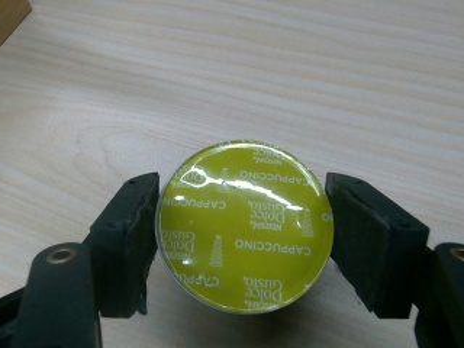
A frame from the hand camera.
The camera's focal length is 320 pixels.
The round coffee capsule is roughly 0.04m across.
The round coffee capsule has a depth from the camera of 0.08m.
